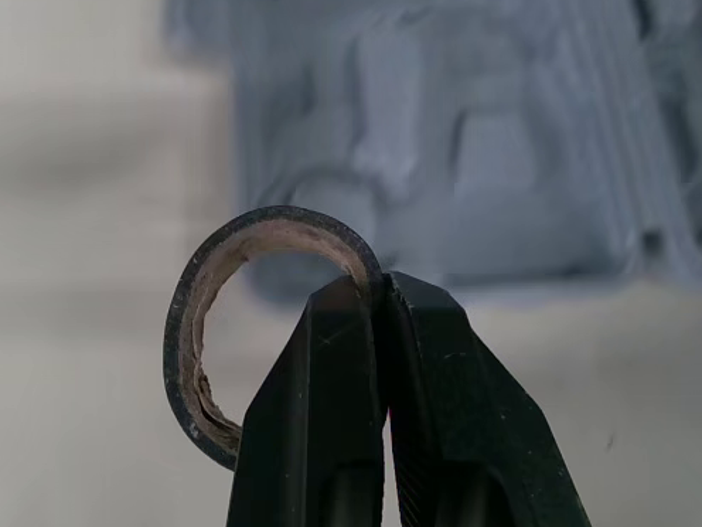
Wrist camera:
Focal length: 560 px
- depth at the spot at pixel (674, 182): 17.4 cm
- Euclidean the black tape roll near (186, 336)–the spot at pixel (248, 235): 1.9 cm
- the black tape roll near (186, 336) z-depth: 8.7 cm
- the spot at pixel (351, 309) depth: 7.7 cm
